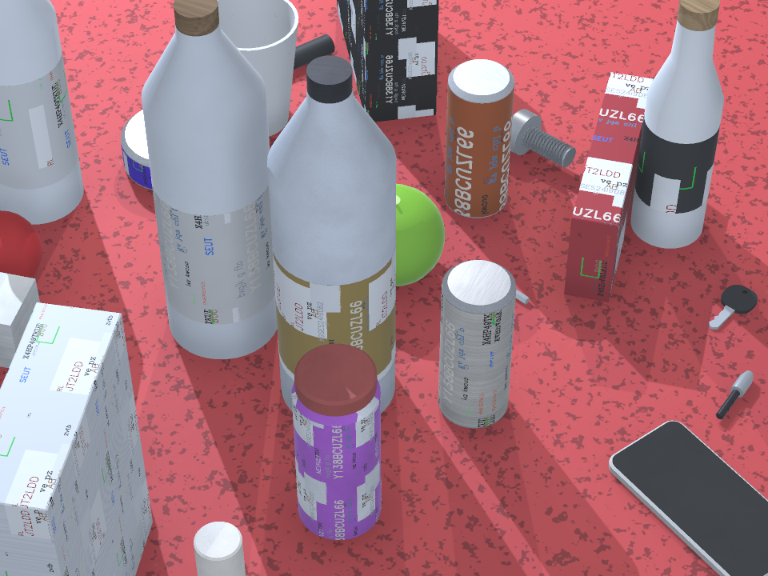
quick check: the bolt seen at (538, 139) or the point at (241, 144) closer to cam?
the point at (241, 144)
depth from camera for the can seen at (476, 342)
I need it in meters. Round it.
1.3 m
If I drew a straight line from the can seen at (476, 342) to the bolt seen at (538, 139), how long would it be? I need it in meters. Round it.
0.3 m
what depth is the bottle seen at (680, 134) at
I need it in meters. Round it.
1.5 m
Which is more close to camera, the point at (123, 386) or the point at (134, 112)?
the point at (123, 386)
Is the camera closer to the point at (288, 94) than to the jar seen at (337, 441)? Write 1 for yes and 0 for no.
0
